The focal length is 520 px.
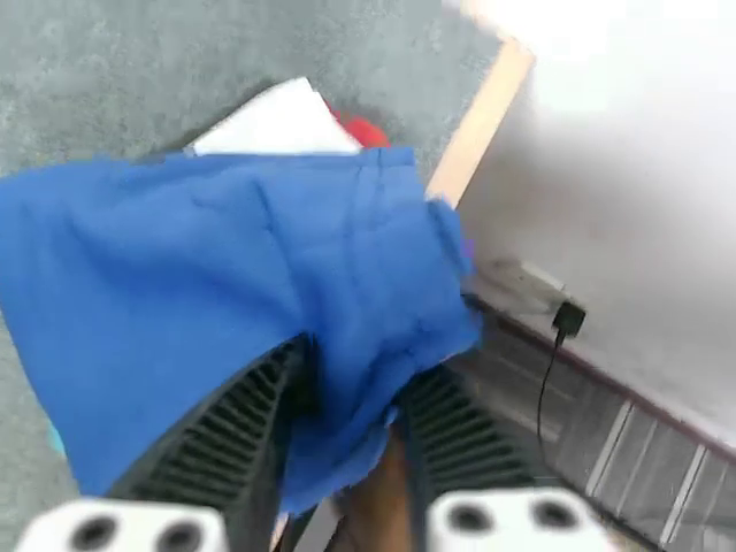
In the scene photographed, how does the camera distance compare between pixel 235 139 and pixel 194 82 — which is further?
pixel 194 82

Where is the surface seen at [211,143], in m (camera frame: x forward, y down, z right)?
(0.231, -0.055, -0.066)

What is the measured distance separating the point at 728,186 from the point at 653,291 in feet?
0.971

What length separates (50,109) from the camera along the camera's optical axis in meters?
0.283

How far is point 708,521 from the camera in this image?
1.404m

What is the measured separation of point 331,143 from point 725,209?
446 millimetres

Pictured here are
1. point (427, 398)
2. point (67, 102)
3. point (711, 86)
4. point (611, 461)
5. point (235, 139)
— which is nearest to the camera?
point (427, 398)

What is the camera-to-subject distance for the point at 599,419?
1.362 m

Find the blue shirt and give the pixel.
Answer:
(207, 289)

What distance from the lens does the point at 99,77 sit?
11.31 inches

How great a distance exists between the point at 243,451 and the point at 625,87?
1.454 feet

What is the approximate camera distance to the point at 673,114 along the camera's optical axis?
42.3cm

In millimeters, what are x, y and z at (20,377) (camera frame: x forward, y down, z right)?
(279, 58, -182)

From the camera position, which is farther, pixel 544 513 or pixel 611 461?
pixel 611 461

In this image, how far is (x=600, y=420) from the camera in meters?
1.362

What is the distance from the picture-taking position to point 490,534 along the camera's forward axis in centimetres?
7.3

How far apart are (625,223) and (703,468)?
1162 mm

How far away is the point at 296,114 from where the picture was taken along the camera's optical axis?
236 mm
